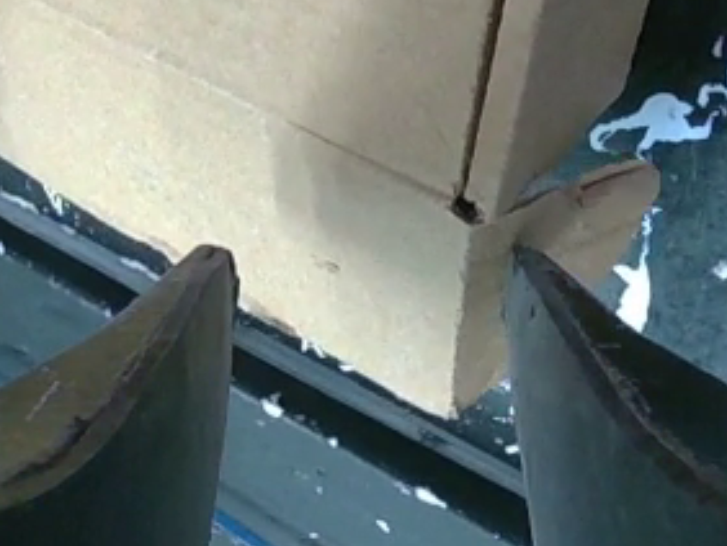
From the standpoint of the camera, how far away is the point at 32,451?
80 mm

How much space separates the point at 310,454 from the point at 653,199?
5.43 inches

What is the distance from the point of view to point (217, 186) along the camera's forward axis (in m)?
0.17

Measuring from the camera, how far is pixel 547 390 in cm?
11.7

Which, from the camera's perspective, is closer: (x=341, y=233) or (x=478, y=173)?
(x=478, y=173)

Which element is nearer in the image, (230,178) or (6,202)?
(230,178)

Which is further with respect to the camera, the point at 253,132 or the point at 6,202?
the point at 6,202

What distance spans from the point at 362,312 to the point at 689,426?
85 mm

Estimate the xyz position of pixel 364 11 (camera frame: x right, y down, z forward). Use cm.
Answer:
(0.0, -3.5, 13.0)

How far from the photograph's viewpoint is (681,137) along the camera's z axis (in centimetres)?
17.1

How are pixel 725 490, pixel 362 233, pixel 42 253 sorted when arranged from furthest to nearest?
pixel 42 253
pixel 362 233
pixel 725 490

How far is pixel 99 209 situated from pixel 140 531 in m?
0.11

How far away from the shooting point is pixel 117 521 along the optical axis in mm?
87

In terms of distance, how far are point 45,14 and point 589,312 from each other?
0.367ft

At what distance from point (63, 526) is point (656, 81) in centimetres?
12.9

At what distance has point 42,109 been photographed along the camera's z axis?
0.628 ft

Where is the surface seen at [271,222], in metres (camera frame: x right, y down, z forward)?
(-0.015, -0.009, 0.167)

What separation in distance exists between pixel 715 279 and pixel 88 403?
12.7cm

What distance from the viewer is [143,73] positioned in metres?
0.17

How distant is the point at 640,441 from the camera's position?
0.265 feet

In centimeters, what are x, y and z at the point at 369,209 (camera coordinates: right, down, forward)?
(0.1, -1.0, 15.0)

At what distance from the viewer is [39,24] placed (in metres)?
0.18

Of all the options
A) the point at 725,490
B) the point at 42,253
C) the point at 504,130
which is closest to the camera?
the point at 725,490
